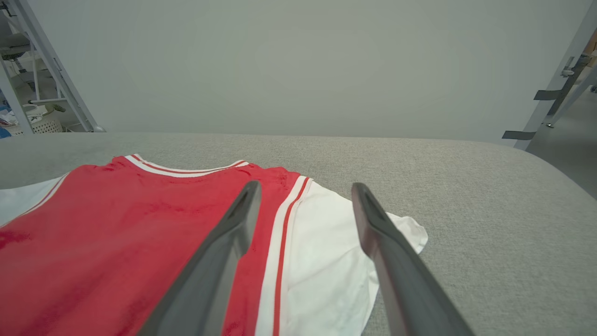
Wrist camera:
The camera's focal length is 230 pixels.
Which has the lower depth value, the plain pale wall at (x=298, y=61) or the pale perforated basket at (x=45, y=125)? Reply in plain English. Closer: the plain pale wall
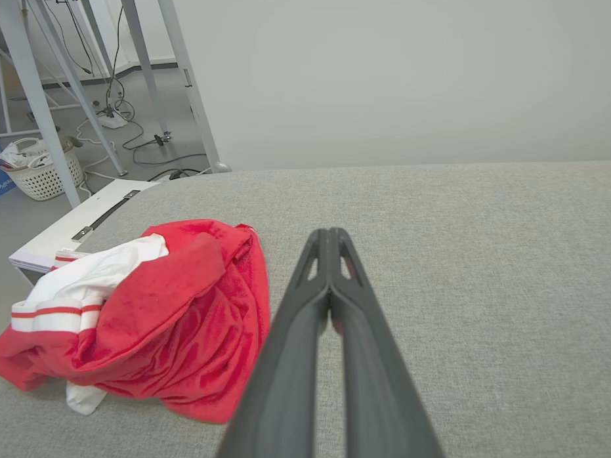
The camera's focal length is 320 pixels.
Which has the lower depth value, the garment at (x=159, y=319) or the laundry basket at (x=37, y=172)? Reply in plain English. Closer: the garment
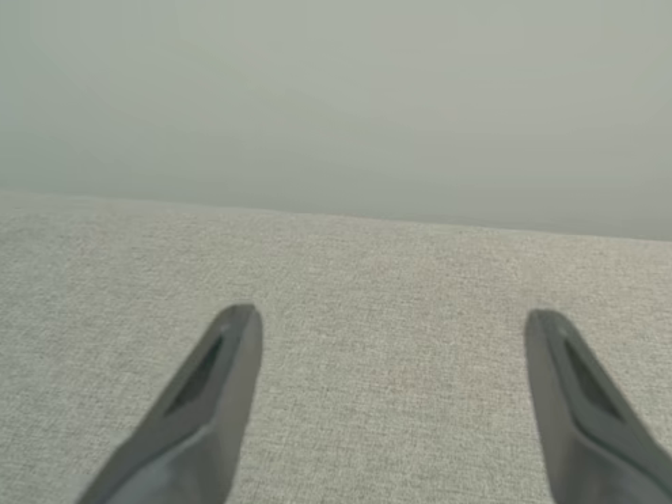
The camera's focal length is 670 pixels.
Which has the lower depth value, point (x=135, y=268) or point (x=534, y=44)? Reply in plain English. Closer: point (x=135, y=268)
